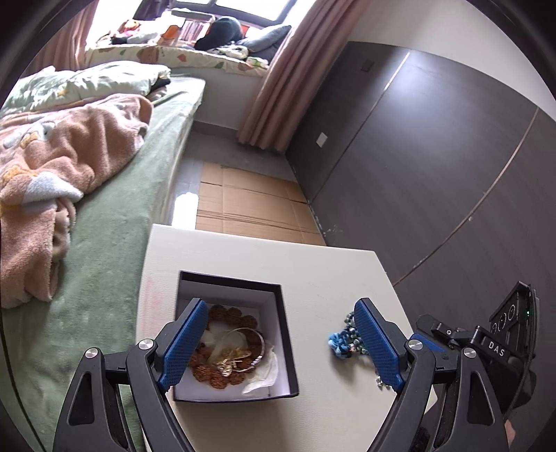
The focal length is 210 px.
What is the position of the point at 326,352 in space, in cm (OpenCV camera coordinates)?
(6.1, 14.6, 25.1)

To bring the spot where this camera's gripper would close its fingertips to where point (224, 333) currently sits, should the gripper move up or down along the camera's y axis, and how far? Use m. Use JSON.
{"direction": "down", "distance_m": 0.061}

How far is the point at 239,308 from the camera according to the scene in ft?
0.77

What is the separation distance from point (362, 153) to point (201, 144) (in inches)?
42.90

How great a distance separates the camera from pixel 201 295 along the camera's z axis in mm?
208

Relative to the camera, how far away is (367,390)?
22.8 cm

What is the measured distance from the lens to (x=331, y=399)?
0.673ft

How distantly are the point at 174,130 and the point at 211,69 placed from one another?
1101 mm

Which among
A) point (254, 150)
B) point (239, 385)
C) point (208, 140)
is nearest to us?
point (239, 385)

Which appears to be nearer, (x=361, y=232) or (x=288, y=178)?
(x=361, y=232)

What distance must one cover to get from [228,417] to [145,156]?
46.3 cm

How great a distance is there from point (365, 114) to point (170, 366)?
1255mm

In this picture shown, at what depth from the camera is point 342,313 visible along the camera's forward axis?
1.004 ft

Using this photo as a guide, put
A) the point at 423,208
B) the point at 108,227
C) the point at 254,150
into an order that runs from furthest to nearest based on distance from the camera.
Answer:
1. the point at 254,150
2. the point at 423,208
3. the point at 108,227

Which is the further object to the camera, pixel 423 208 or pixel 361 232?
pixel 361 232

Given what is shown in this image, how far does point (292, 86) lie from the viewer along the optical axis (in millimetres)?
1204

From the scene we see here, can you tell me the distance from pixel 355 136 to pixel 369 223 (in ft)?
1.65

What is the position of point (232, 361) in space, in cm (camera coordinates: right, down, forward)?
(-4.6, 11.6, 18.1)

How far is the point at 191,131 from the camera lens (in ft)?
4.67

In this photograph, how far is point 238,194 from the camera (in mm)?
1149

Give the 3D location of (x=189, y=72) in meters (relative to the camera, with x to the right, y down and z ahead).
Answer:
(-0.636, -1.188, 1.051)

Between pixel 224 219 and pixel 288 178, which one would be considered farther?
pixel 288 178

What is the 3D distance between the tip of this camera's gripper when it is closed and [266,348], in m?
0.10

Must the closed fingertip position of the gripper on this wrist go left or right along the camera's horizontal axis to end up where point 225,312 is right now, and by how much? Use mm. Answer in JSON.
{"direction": "left", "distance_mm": 58}

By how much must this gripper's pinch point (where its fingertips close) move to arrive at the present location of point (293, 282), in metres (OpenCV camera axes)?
(0.021, 0.024, 0.179)

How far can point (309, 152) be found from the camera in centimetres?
142.8

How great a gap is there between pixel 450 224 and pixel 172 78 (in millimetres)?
1587
